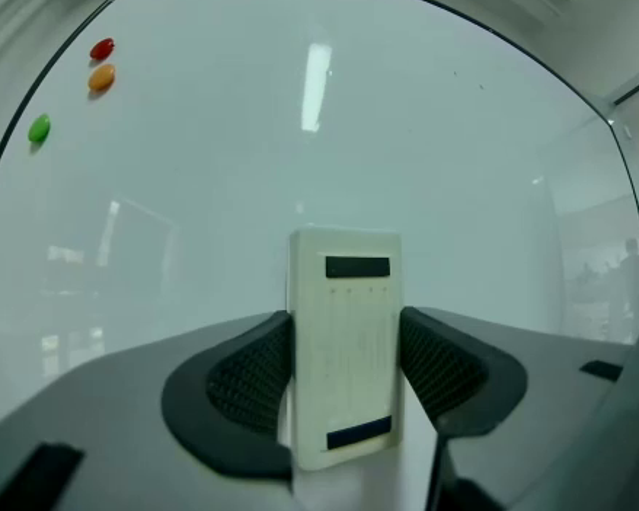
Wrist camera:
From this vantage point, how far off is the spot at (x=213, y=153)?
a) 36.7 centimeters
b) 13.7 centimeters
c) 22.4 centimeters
b
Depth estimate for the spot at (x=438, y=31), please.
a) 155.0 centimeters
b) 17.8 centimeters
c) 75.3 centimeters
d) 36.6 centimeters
b
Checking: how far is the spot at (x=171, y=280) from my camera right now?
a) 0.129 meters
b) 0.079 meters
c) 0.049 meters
a
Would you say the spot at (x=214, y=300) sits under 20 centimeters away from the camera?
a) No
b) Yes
b
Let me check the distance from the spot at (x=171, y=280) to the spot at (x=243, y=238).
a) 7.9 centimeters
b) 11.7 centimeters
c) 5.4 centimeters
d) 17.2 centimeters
c
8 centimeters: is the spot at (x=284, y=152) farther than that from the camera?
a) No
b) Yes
b
